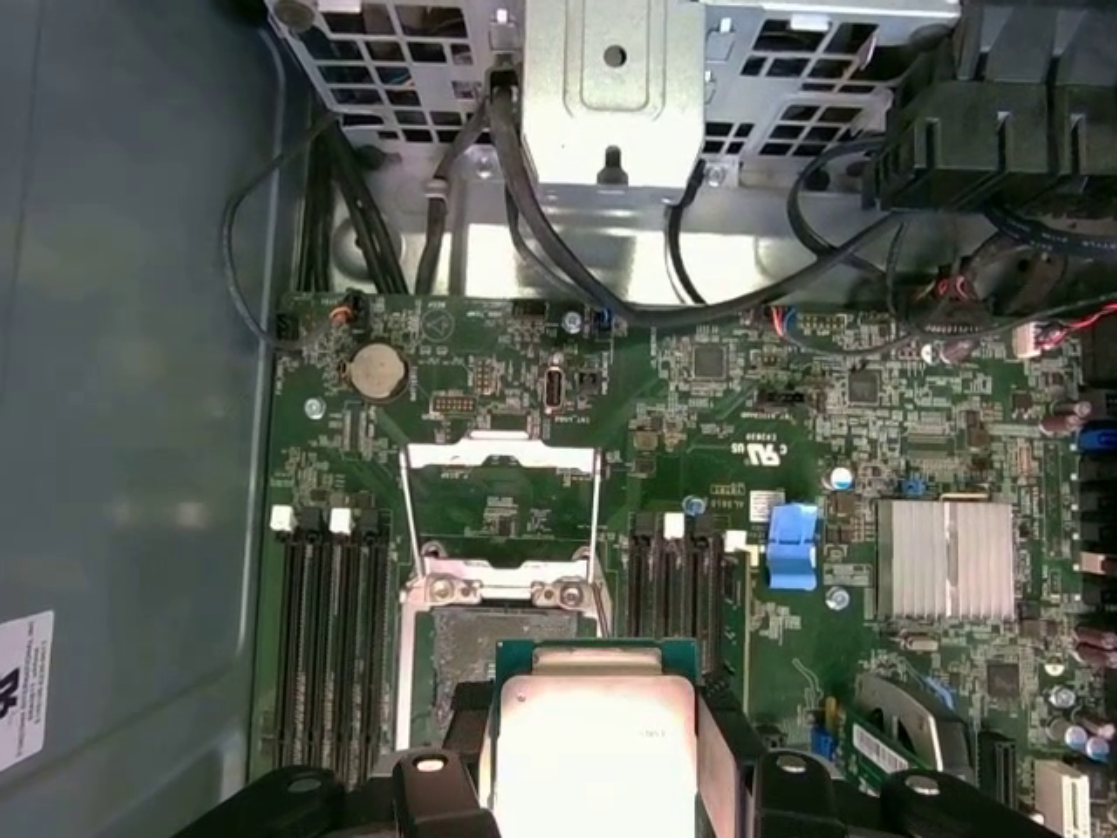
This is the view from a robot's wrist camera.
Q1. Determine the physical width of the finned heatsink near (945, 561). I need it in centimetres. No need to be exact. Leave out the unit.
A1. 5

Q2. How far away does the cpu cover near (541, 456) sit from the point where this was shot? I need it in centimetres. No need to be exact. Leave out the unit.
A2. 26

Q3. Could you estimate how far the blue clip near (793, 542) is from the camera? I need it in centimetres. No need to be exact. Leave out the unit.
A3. 25

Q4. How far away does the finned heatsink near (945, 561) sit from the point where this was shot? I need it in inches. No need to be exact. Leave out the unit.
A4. 10

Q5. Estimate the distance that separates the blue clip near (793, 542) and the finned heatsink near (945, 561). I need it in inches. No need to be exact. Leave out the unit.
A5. 2

